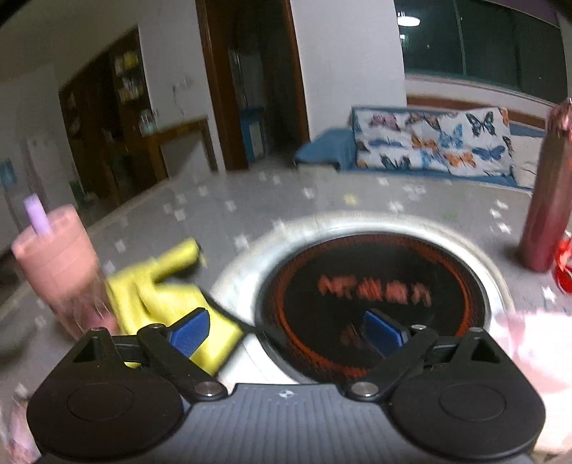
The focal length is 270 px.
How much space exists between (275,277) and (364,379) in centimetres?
22.4

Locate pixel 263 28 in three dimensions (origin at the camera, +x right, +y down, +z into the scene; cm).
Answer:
(-38.0, -357.5, 319.2)

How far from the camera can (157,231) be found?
0.417 meters

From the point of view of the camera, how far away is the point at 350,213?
381mm

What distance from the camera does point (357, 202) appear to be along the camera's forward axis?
40.8 centimetres

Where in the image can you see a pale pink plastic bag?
[529,343]

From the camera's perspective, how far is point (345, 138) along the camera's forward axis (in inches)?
61.27

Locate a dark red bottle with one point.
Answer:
(547, 200)

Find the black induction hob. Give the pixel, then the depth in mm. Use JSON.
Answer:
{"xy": [375, 296], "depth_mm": 250}

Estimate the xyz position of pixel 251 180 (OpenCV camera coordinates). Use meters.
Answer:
(-0.078, -0.151, 0.569)

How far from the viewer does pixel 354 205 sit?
403 millimetres

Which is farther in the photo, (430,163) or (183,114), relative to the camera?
(183,114)

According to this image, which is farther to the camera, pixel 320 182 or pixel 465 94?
pixel 465 94

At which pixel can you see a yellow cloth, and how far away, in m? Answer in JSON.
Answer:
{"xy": [157, 293], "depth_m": 0.208}

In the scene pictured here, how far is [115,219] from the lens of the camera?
0.517 m

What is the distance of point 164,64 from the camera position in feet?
6.870

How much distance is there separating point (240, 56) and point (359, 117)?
2.875 meters

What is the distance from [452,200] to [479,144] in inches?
59.80

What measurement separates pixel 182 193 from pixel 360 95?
1.785 meters

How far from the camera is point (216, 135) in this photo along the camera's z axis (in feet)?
7.928
